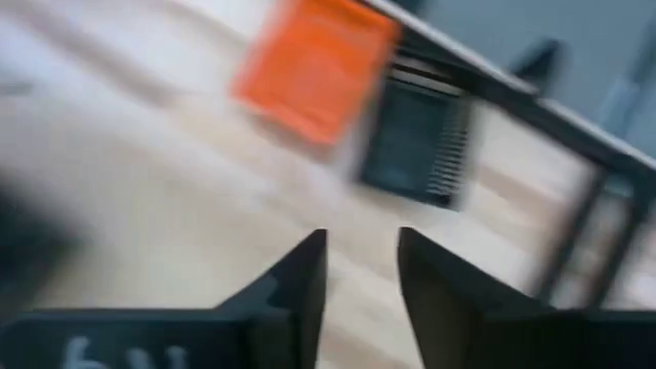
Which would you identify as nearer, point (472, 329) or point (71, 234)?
point (472, 329)

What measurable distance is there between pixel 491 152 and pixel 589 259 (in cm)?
16.4

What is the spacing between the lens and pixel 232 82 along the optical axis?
1.334 ft

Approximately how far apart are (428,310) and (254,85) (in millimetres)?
328

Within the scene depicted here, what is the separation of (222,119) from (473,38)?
32.9 centimetres

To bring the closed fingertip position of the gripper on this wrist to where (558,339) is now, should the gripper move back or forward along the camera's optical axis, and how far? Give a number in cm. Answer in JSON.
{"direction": "back", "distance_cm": 6.8}

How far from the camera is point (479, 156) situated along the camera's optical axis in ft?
1.321

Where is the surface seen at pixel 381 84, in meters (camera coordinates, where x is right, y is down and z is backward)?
(0.063, -0.119, -0.390)

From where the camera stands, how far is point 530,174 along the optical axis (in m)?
0.401

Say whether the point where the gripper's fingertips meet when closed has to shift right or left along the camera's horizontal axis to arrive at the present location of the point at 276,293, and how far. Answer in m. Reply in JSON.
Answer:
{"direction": "left", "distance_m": 0.021}

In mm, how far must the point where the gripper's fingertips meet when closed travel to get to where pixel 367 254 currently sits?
282

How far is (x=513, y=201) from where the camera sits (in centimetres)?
39.6

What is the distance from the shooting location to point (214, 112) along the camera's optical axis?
40.1cm

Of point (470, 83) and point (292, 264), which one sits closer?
point (292, 264)

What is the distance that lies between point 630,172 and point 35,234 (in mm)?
692

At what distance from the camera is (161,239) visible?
1.233 ft

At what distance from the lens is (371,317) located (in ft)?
1.216

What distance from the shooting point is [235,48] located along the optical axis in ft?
1.355

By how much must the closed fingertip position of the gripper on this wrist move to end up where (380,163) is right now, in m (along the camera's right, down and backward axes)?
(0.048, -0.043, -0.265)

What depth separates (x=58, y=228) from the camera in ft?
1.225

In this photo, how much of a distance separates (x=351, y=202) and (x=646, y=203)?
0.344 metres

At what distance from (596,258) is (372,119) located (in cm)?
30.4

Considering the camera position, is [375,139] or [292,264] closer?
[292,264]

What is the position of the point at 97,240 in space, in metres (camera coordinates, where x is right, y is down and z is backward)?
(-0.262, 0.062, -0.373)

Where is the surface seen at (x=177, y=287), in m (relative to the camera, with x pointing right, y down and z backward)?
(-0.168, 0.114, -0.368)
